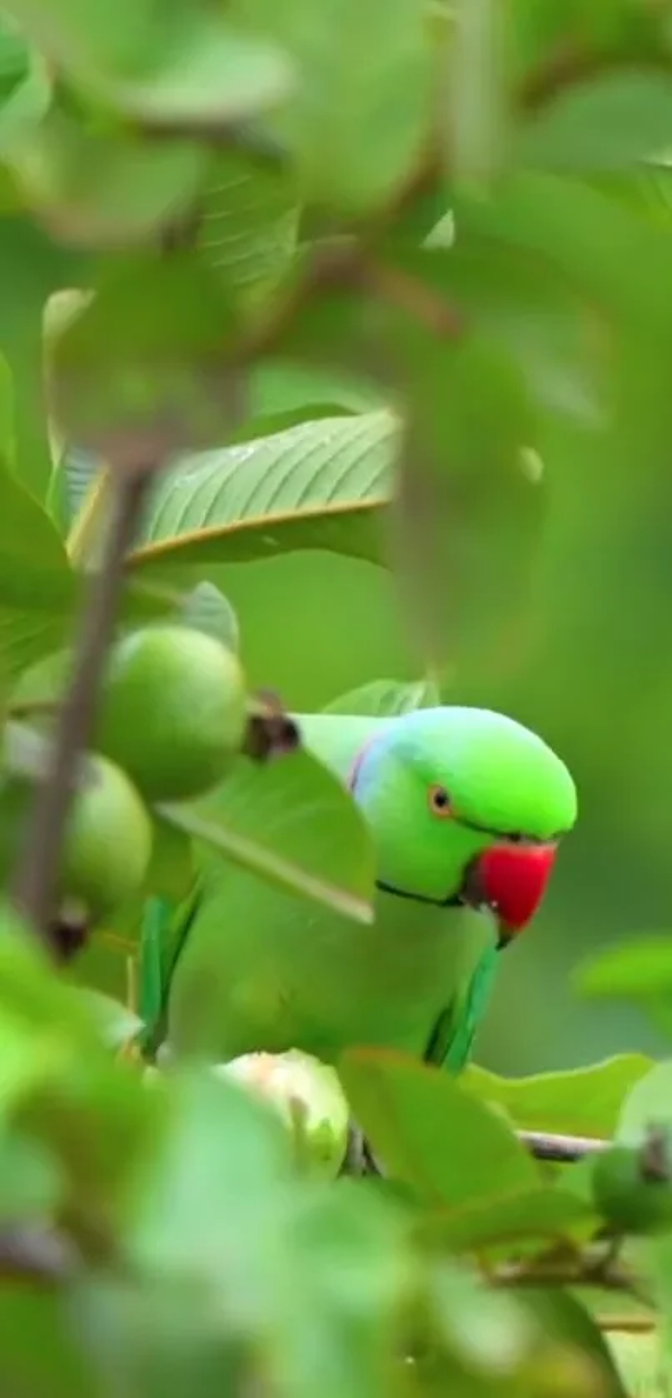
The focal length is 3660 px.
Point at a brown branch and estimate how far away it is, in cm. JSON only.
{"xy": [75, 713], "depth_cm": 72.6}
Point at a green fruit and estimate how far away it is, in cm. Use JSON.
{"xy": [172, 710], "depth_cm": 86.9}
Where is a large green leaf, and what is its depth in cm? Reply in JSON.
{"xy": [275, 495], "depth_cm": 100.7}
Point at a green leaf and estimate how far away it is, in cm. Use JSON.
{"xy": [464, 497], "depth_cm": 76.8}
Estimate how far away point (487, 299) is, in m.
0.751
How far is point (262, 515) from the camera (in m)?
1.008
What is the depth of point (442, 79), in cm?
71.5
